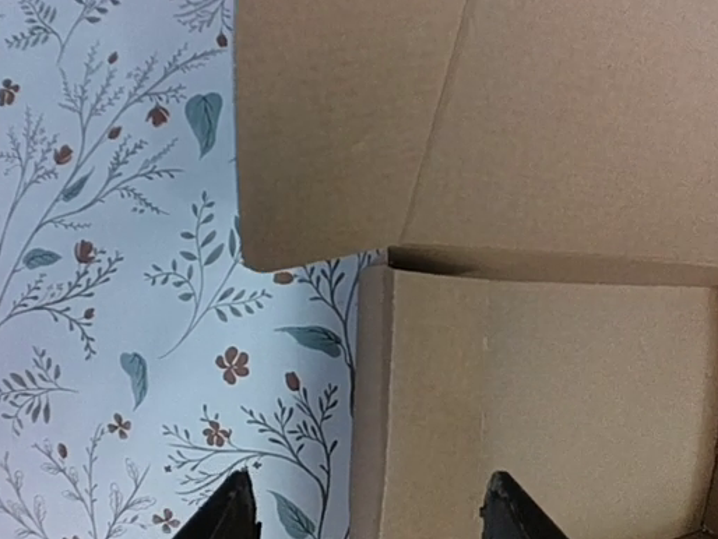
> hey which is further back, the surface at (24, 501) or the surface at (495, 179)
surface at (24, 501)
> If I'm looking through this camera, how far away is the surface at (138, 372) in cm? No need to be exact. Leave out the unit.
21
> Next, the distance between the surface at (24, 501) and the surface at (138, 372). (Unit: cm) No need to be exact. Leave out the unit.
11
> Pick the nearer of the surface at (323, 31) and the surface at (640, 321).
surface at (323, 31)
